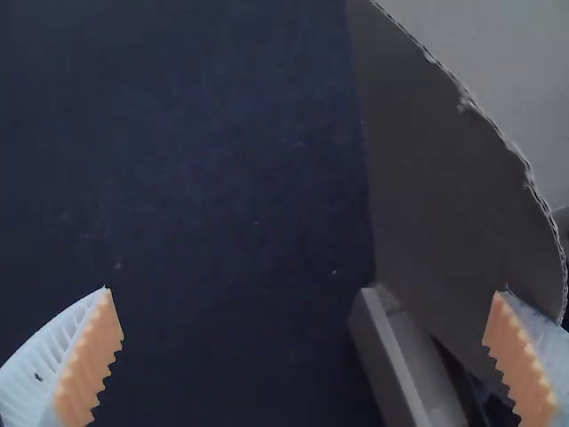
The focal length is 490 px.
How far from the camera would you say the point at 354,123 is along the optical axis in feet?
1.112

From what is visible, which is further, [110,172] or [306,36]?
[306,36]

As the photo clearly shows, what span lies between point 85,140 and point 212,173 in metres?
0.111

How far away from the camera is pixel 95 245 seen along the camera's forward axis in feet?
0.992

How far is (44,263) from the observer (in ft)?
0.973

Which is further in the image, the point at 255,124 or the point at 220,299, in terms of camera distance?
the point at 255,124

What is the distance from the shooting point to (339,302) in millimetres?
288

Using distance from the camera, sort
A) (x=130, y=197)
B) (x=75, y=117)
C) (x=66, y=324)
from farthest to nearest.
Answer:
(x=75, y=117) > (x=130, y=197) > (x=66, y=324)

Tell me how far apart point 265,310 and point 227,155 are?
0.111 m

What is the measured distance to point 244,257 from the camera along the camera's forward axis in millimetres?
300

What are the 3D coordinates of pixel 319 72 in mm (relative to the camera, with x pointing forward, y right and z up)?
(358, 10, 114)

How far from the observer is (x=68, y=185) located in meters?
0.320

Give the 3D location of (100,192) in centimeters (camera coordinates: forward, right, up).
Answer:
(31.8, -14.5, 2.1)

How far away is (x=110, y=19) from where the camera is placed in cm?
39.1

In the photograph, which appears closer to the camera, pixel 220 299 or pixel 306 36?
pixel 220 299

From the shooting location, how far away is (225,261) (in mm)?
299

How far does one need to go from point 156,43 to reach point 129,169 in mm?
125

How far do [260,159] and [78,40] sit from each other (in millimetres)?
230

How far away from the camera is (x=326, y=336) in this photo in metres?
0.280

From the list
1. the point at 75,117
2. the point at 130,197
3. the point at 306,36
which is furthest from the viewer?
the point at 306,36

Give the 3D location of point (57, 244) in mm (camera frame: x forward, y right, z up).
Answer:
(302, -174, -15)

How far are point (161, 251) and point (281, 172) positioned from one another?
0.309ft

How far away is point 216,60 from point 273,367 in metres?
0.237
